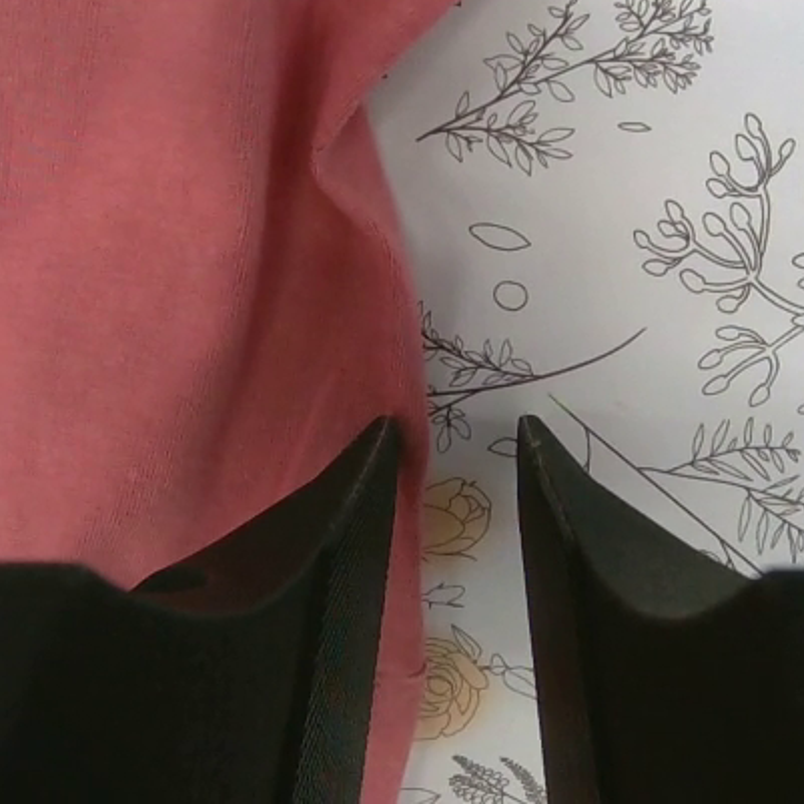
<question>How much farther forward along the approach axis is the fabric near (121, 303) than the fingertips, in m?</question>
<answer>0.012 meters.</answer>
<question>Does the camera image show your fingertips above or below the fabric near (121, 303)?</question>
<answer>Below.</answer>
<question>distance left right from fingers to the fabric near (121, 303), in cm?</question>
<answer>Left by 5.9 centimeters.</answer>
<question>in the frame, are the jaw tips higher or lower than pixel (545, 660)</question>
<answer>Higher.</answer>
